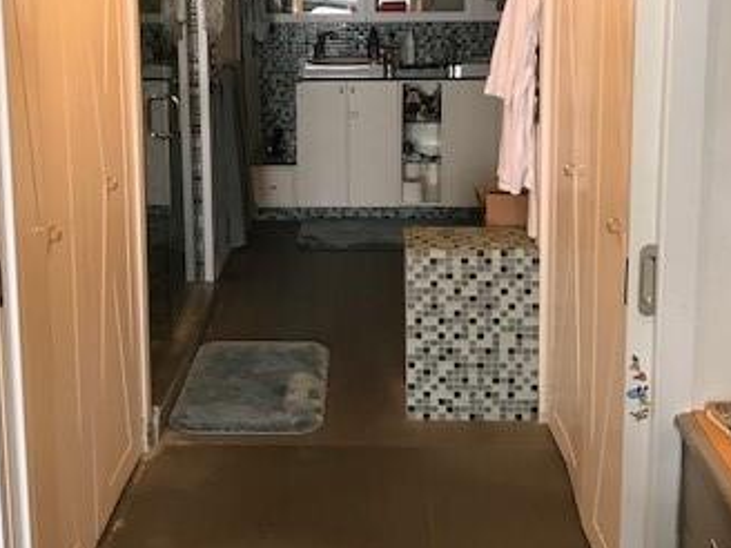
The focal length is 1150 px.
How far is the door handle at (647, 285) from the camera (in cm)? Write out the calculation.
Edges: (649, 244), (647, 317)
True size ≈ 15.0 cm
Size in the image = sqrt((649 - 647)^2 + (317 - 244)^2) = 73 px
Distance = focal length * true size / size in the image = 1150 * 15.0 / 73 = 236.3 cm
